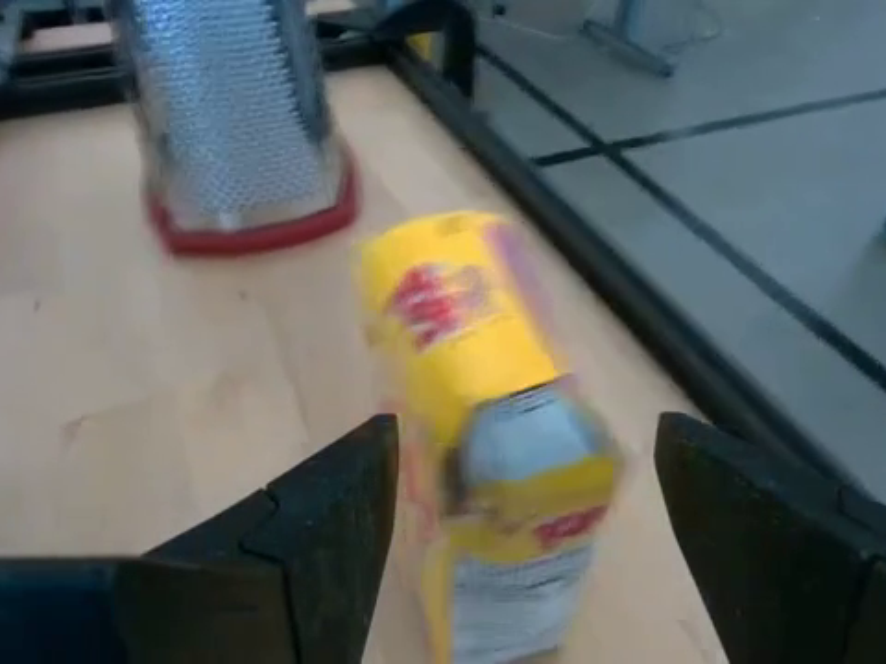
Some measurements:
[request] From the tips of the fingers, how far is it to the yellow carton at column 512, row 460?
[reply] 1.3 cm
